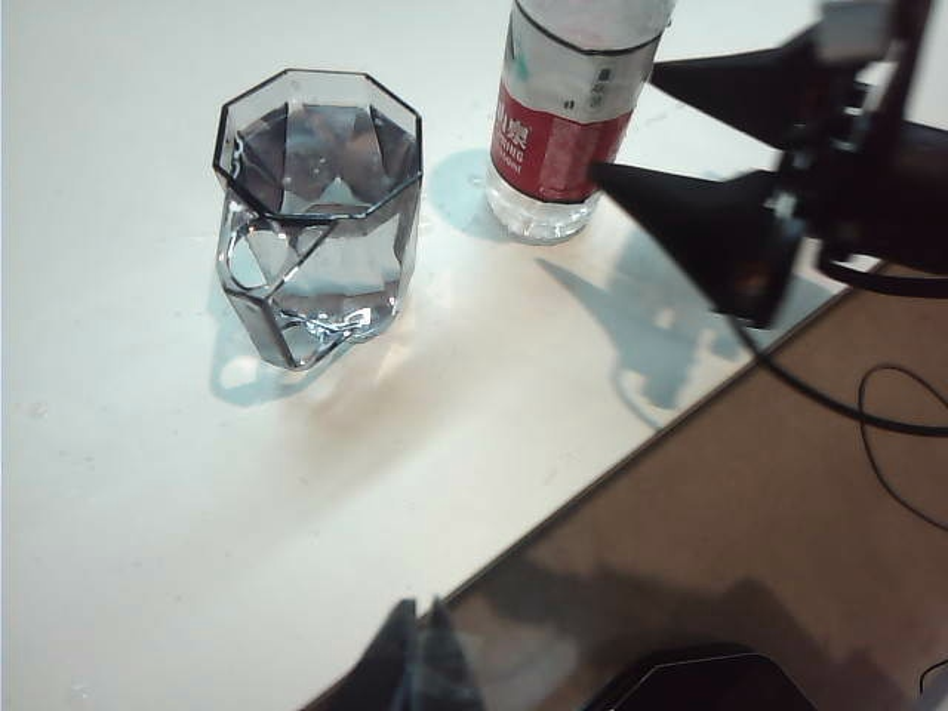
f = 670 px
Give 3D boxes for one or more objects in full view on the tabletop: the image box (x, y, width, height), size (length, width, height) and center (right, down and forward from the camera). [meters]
- clear glass mug: [213, 70, 209, 300]; [0.100, 0.076, 0.100]; [-0.062, -0.050, 0.301] m

